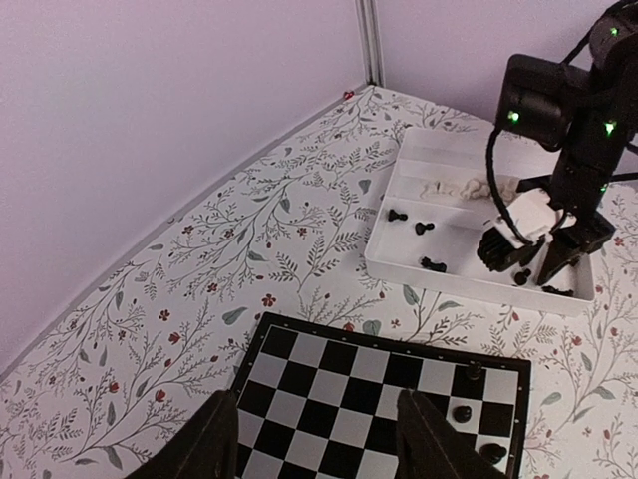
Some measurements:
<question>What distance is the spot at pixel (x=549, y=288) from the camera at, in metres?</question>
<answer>0.317 metres</answer>
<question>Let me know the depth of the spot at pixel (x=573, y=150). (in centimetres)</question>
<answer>22.9 centimetres</answer>
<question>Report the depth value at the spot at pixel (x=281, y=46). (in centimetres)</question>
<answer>53.9 centimetres</answer>
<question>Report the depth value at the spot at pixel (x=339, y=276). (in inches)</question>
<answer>15.5 inches</answer>
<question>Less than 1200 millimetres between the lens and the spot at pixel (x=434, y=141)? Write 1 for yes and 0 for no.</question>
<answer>1</answer>
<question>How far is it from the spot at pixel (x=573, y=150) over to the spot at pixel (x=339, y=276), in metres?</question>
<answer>0.282 metres</answer>
